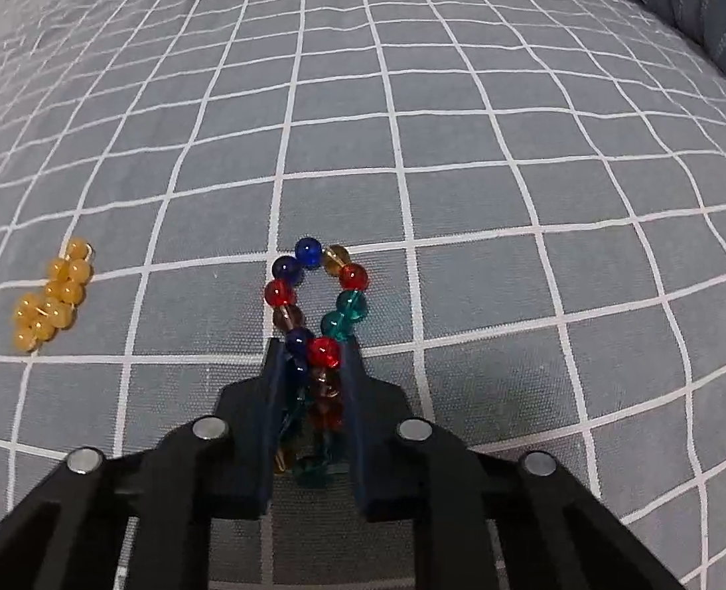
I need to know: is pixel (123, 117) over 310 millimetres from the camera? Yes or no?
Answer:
no
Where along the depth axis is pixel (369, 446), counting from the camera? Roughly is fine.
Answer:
79 millimetres
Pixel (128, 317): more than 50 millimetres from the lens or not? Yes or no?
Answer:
yes
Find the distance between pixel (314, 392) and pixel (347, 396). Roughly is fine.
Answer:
23 millimetres
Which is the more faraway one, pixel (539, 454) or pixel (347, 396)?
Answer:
pixel (347, 396)
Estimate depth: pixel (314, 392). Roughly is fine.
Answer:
114 millimetres
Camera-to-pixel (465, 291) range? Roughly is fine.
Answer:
136 millimetres
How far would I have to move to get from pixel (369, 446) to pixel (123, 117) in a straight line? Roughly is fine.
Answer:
223 millimetres
